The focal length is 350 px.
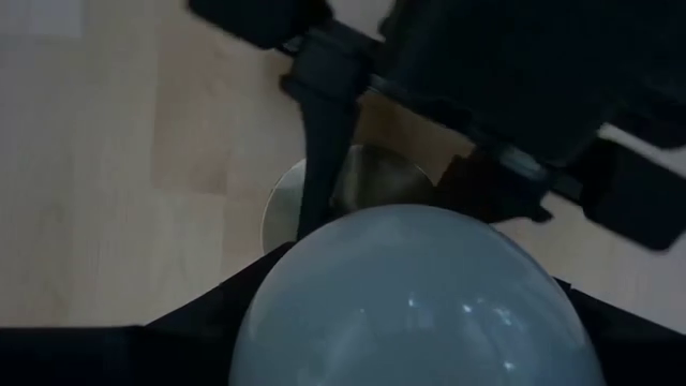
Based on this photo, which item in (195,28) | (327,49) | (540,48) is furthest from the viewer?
(195,28)

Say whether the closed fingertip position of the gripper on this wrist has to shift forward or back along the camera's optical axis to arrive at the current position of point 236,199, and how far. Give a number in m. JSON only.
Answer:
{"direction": "forward", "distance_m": 0.072}

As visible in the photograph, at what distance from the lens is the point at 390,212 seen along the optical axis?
0.227 ft

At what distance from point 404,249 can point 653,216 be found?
9.7 cm

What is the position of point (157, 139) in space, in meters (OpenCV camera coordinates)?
(-0.096, -0.028, 0.177)

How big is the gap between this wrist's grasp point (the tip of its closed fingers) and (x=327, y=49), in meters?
0.066

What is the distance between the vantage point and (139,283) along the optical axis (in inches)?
7.38

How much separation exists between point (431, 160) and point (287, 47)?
9.4 centimetres

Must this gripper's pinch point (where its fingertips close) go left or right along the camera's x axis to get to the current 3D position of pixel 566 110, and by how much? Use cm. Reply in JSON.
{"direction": "right", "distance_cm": 3.1}

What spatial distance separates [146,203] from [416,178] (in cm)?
14.1

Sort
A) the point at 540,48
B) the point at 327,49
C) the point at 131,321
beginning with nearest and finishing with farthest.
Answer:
the point at 540,48
the point at 327,49
the point at 131,321

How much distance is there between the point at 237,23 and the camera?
0.105 metres

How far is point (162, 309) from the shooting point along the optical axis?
189mm

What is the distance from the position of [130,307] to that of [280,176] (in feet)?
0.365

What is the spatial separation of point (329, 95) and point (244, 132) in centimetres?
7.7

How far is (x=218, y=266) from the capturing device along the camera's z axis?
0.609ft

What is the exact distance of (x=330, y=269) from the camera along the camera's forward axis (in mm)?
61

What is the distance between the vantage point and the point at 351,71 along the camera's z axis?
11.1cm

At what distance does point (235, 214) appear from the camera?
182 mm

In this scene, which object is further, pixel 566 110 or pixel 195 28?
pixel 195 28

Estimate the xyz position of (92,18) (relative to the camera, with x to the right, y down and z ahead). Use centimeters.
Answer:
(-12.5, -8.7, 17.0)

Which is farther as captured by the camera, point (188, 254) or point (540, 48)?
point (188, 254)

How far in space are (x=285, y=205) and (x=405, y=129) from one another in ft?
0.237

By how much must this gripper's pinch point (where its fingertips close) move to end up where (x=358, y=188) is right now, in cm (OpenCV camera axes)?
(-0.4, -2.2, 6.7)

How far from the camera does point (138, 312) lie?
19.0 cm

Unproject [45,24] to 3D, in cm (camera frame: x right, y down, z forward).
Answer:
(-14.8, -8.5, 17.1)

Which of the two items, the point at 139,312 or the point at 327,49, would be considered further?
the point at 139,312
